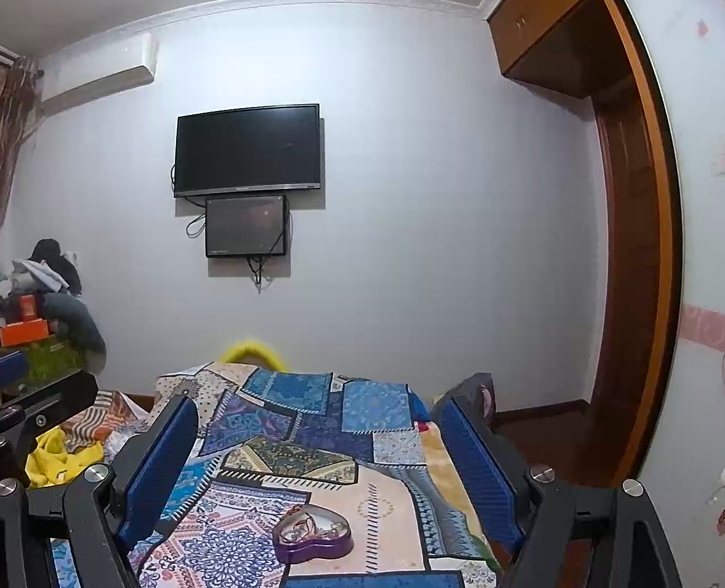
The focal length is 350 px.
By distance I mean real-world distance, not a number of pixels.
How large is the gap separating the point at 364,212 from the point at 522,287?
953 mm

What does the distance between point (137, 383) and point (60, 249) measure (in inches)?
37.59

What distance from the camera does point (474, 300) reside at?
5.876 ft

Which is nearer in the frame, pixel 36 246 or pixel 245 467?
pixel 245 467

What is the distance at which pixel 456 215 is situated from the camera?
5.683 ft

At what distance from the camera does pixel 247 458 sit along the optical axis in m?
0.566

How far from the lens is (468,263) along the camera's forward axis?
1.766 meters

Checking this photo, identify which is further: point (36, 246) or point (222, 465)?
point (36, 246)

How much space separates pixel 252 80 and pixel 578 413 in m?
2.789

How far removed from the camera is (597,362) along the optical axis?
1880 mm

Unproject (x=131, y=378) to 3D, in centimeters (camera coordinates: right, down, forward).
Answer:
(-128.3, 47.1, 163.3)

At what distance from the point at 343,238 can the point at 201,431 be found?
1162 millimetres

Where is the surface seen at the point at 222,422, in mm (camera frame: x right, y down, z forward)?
(-333, 311, 760)

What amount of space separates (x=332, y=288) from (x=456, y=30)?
1.737m

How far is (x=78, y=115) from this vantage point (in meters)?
1.430

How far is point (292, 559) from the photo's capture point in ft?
1.106

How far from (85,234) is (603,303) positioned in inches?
122.36

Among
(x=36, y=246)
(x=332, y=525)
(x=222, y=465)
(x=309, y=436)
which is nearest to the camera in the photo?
(x=332, y=525)

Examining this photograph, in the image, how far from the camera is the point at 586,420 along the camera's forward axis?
182.9 cm

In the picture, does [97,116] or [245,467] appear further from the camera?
[97,116]

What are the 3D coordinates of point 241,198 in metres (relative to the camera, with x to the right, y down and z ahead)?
(-0.559, -0.457, 1.549)

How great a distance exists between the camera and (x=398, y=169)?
1678mm

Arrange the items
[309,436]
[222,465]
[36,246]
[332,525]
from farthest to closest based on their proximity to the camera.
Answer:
[36,246] → [309,436] → [222,465] → [332,525]
